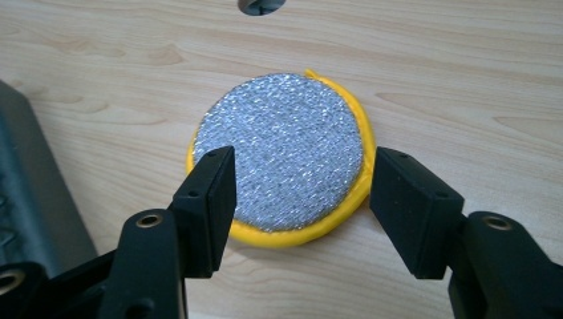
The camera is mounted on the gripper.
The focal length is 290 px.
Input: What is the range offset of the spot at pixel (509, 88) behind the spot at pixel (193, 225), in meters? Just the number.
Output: 0.121
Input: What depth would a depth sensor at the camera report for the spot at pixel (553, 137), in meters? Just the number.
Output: 0.176
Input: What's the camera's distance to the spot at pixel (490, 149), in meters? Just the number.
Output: 0.179
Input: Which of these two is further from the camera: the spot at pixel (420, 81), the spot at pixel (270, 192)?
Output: spot at pixel (420, 81)
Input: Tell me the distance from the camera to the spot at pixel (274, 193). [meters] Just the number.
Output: 0.160
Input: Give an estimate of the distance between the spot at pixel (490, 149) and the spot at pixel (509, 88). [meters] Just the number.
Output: 0.051
